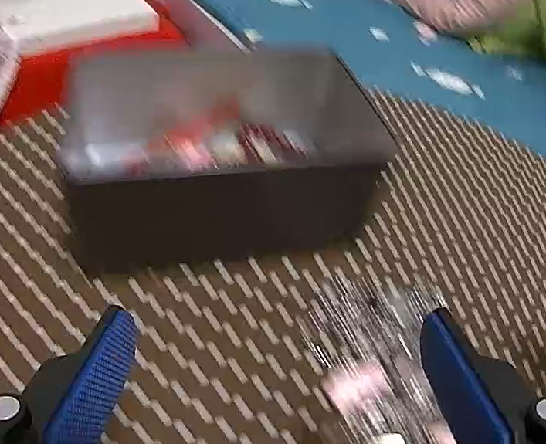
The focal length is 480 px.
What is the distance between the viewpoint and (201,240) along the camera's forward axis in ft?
0.676

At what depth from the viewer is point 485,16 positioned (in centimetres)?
108.8

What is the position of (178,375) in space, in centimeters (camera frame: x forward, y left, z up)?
(18.5, 3.9, -6.3)

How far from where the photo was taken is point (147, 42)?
1.130 metres

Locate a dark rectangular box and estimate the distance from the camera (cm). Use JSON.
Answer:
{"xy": [223, 203], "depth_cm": 19.2}

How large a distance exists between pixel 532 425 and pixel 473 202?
234 mm

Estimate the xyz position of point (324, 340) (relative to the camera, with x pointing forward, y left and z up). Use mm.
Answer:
(206, -23, -53)

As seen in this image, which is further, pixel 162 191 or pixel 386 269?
pixel 386 269

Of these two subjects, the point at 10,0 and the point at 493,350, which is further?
the point at 10,0

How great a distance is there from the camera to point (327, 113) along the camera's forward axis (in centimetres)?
26.7

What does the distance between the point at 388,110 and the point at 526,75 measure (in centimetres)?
101.7

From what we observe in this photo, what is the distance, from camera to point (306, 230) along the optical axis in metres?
0.220

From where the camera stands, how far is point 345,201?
213 mm

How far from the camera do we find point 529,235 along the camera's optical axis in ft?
0.886

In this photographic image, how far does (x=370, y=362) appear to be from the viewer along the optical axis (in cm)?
19.9

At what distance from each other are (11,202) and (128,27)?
1020 millimetres

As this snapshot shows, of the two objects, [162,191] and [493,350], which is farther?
[493,350]

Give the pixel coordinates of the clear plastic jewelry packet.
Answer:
(378, 381)

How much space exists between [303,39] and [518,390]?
1052mm
